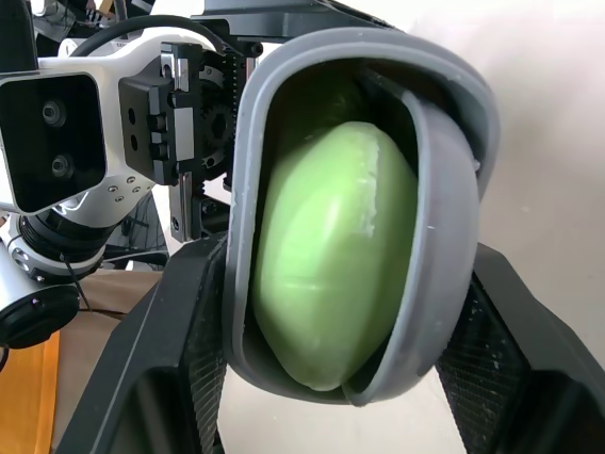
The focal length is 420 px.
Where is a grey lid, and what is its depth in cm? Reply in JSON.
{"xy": [445, 236], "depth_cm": 5.9}
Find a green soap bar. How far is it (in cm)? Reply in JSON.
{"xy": [339, 217], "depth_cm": 6.0}
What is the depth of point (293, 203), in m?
0.065
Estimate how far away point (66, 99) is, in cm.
13.0
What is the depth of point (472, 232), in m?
0.061
